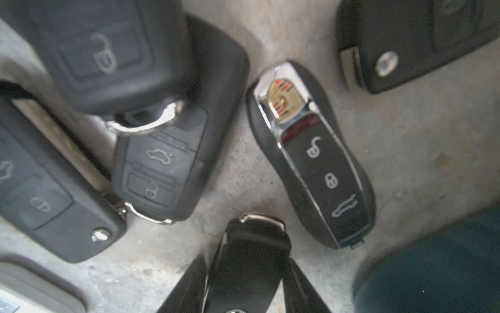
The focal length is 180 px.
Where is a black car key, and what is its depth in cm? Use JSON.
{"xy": [294, 126], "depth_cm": 6.2}
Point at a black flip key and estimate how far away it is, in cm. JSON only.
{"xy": [429, 31], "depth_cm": 5.6}
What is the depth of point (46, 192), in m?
0.064
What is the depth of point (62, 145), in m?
0.064
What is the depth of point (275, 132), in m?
0.063
